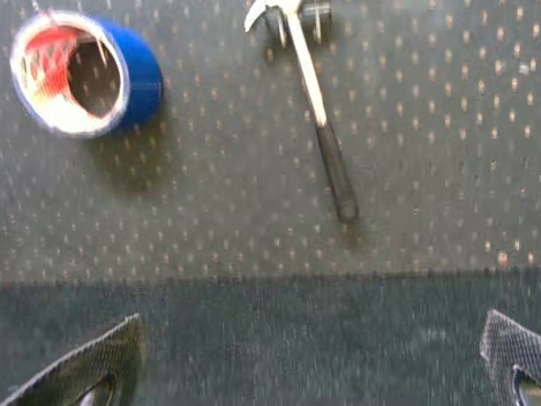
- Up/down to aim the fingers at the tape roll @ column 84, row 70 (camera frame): Up.
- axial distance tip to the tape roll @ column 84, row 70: 10.2 in.
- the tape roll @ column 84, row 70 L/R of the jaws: Left.
